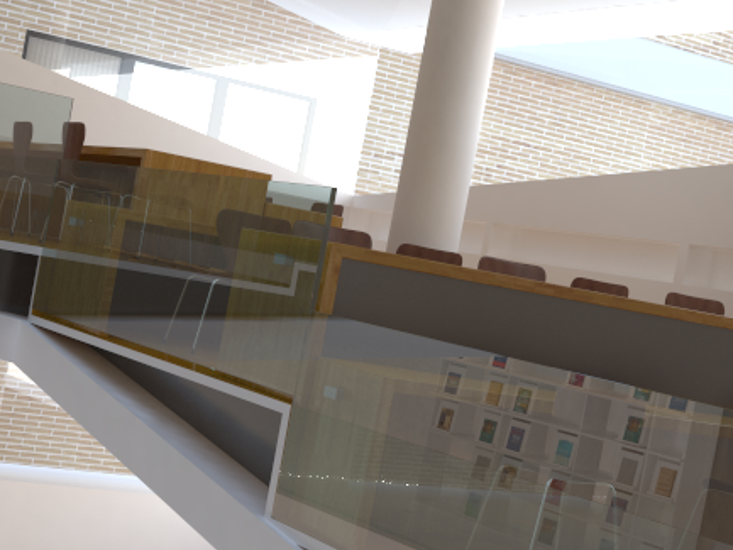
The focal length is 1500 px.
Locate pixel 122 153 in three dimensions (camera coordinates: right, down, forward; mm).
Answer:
(-1348, -673, 8255)

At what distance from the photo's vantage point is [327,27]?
530 inches

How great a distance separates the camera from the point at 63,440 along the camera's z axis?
12.6 m

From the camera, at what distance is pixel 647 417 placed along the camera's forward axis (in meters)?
4.00

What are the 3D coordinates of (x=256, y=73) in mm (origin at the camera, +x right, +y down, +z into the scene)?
(-967, -1763, 13159)

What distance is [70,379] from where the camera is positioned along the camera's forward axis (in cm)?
691

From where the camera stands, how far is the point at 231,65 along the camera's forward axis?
1303cm

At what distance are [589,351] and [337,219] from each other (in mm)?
2771

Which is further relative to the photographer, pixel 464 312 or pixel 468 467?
pixel 464 312

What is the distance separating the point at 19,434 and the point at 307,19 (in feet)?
14.5

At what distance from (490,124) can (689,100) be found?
2.28 meters

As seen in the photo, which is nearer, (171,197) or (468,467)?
(468,467)

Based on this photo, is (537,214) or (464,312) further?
(537,214)

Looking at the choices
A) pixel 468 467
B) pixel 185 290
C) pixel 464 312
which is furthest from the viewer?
pixel 185 290

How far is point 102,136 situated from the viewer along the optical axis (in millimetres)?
12265

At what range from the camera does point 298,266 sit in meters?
5.51

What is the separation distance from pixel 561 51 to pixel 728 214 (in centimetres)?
247

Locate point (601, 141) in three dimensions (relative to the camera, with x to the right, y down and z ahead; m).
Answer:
(1.66, -0.94, 10.75)

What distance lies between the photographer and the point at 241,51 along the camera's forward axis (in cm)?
1307

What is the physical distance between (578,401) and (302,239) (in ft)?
5.30

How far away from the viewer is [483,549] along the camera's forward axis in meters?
4.45

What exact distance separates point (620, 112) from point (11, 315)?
16.0 ft

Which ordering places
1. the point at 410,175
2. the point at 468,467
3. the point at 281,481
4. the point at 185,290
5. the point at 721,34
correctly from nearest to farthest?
the point at 468,467
the point at 281,481
the point at 185,290
the point at 410,175
the point at 721,34
